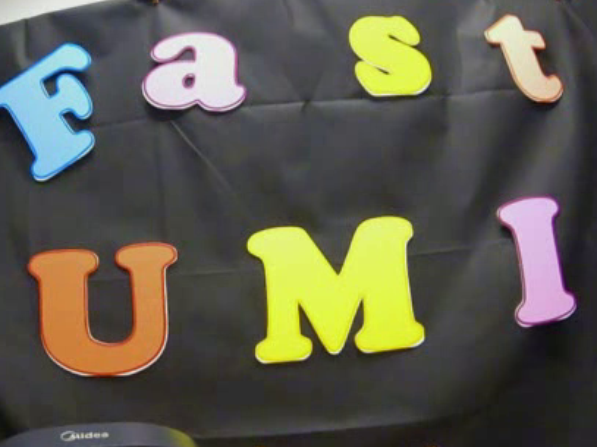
Operator: In this picture, how far from the camera is the surface at <154, 340>? [inches]
Robot: 32.5 in.
Operator: Out of the surface at <41, 331> and the surface at <156, 109>, which is closer in?
Robot: The surface at <41, 331>.
Operator: Estimate depth: the surface at <455, 248>. [inches]
Robot: 35.7 in.
Operator: Tell me how far into the scene the surface at <40, 321> sits, measured from the camera. [inches]
Robot: 32.0 in.
Operator: Is the separation between the surface at <245, 117> and the camera under 71 in?
Robot: Yes.
